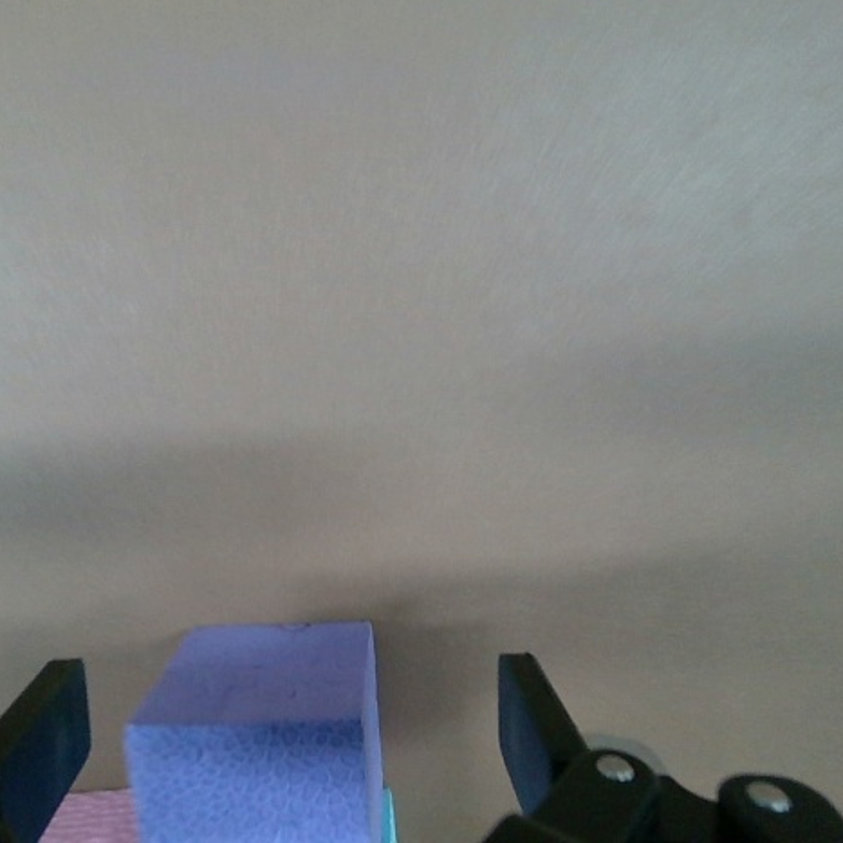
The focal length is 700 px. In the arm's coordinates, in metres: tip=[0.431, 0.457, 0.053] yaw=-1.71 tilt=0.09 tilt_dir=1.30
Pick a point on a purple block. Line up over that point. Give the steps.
Purple block: at (257, 733)
Where the gripper would land: (319, 591)
Gap right in the picture: about -0.007 m
Gap up in the picture: about -0.008 m
Picture right, in the arm's axes = (cos(yaw), sin(yaw)) = (cos(-1.71), sin(-1.71)) = (-0.139, -0.990)
Picture up, in the arm's axes = (-sin(yaw), cos(yaw)) = (0.990, -0.139)
Move = gap right * picture right + gap up * picture up = -0.007 * (-0.139, -0.990) + (-0.008) * (0.990, -0.139) = (-0.007, 0.008) m
New position = tip + move = (0.431, 0.457) + (-0.007, 0.008) = (0.424, 0.465) m
Length of the move = sqrt((-0.007)^2 + 0.008^2) = 0.011 m
Already lined up (within 0.02 m)? 0.011 < 0.02, so yes
